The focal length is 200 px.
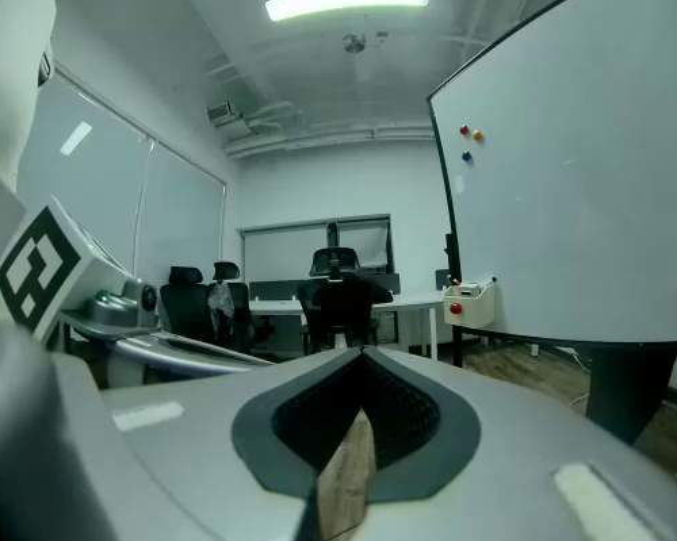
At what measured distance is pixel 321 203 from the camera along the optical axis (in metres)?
2.550

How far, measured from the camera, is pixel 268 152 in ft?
8.680

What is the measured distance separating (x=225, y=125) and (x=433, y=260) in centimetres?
320.6

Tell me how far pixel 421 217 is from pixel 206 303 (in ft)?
8.654

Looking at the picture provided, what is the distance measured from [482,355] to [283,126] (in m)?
3.714

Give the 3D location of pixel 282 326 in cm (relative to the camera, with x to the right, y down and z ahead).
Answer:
(-66.9, 66.6, 239.8)

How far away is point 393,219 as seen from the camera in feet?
7.916

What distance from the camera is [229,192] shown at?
2.592 m

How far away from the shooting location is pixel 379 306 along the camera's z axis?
182.8cm

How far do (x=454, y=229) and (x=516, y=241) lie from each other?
0.699 feet

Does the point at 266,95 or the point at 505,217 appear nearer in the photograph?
the point at 505,217

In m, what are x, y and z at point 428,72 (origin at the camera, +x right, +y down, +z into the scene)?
(1.018, -2.390, 1.655)

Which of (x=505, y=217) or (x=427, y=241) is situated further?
(x=427, y=241)

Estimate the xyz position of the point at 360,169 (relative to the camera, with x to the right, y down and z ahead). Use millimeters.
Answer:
(269, -1305, 2442)

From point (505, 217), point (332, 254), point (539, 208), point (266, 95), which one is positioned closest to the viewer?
point (539, 208)

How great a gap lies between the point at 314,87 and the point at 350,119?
25.20 inches

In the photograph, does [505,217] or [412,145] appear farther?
[412,145]

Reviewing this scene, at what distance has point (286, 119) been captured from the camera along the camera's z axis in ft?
7.323

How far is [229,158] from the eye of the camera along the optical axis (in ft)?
8.204

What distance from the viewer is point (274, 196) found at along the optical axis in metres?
2.648

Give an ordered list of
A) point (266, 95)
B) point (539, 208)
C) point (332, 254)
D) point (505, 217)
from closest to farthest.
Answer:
point (539, 208) → point (505, 217) → point (332, 254) → point (266, 95)

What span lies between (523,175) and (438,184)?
228.4cm

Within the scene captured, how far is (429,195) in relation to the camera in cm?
232.3
